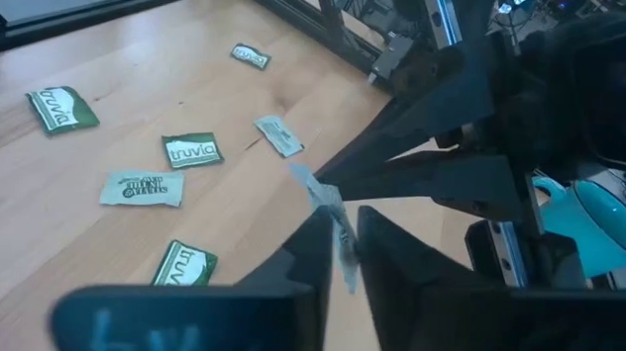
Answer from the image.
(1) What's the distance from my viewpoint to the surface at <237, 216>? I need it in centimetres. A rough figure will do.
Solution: around 29 cm
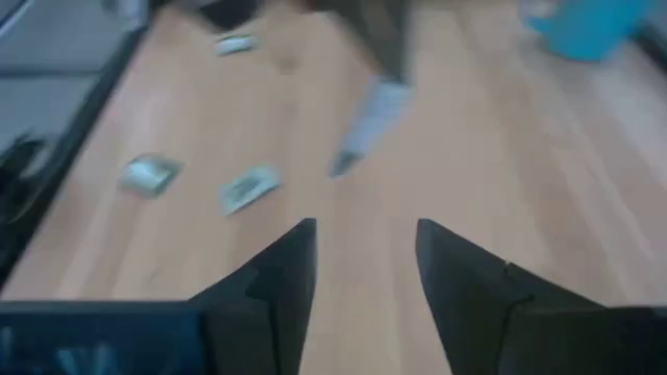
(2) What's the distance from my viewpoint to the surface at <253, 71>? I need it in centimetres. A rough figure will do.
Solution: around 45 cm
